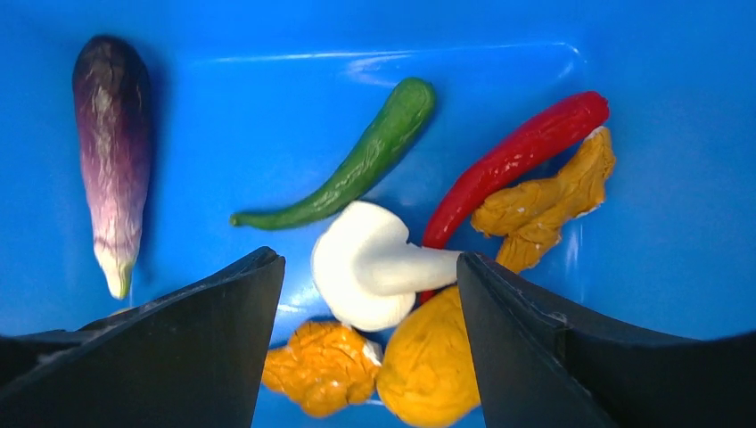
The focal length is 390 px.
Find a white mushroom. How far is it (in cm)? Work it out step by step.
Location: (362, 262)
Edge pixels: (348, 325), (406, 226)
Apparent size = sqrt((406 - 348)^2 + (325 - 226)^2) = 115 px
Actual size ≈ 7.4 cm
Distance from the camera = focal length * actual size / apparent size = 390 * 7.4 / 115 = 25.1 cm
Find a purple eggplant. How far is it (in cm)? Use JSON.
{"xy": [111, 152], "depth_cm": 24.8}
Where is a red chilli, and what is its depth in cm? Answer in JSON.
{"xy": [518, 153], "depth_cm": 21.5}
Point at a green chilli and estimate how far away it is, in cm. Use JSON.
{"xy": [356, 170], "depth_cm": 23.3}
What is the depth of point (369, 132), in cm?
23.2
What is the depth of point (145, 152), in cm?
26.4
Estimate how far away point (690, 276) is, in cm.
16.4
